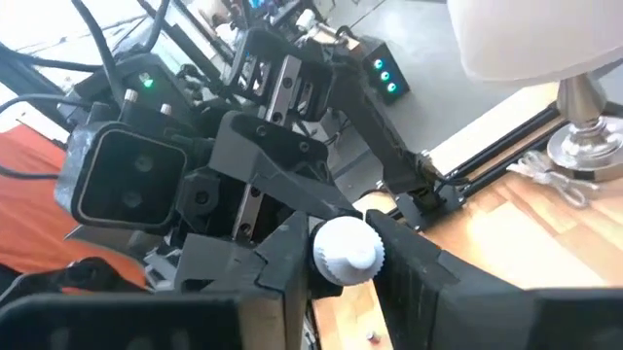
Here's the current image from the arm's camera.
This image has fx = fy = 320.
Query: Please report the distance between the lens and the spot at pixel (243, 129). In millimeters, please. Number only.
Result: 148
Query: Determine whether the spot at pixel (544, 87) is positioned farther from the camera than the spot at pixel (455, 336). True or false?
Result: True.
Query: Between the spot at pixel (64, 271) and the spot at pixel (450, 101), how much farther out is the latter, in millimeters? Number only.
Result: 1600
Query: how far away is the spot at pixel (269, 117) from the camera in this shot
In millimeters, please. Number only.
Result: 174
Query: Based on this photo, what's the distance between the spot at pixel (544, 87) and the spot at pixel (64, 271), in millimeters? Number only.
Result: 1086
Query: How far back from the lens is the spot at pixel (162, 209), in millimeters? Number only.
Result: 165
Query: So how far is the spot at pixel (455, 336) from the spot at pixel (269, 117), in millimeters? Number only.
Result: 142
